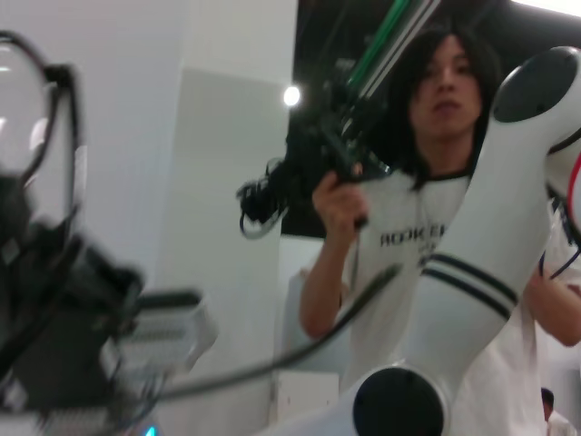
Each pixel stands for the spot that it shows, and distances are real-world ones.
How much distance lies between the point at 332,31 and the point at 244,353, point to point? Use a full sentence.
The 3D distance between the point at 332,31 and the point at 244,353 comes to 3.71 metres.
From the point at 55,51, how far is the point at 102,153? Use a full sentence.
The straight-line distance between the point at 55,51 and the point at 102,153 is 0.16 metres.
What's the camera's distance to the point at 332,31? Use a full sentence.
Measured from the camera, the point at 332,31 is 4.80 metres away.
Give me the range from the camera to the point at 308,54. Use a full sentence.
The estimated depth of the point at 308,54 from the camera is 5.26 metres.
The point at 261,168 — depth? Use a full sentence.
The distance from the camera to the point at 261,168 is 1.90 metres.
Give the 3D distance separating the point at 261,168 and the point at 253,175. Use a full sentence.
The estimated distance from the point at 253,175 to the point at 261,168 is 0.04 metres.
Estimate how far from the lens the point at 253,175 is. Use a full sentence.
The distance from the camera to the point at 253,175 comes out to 1.88 metres.
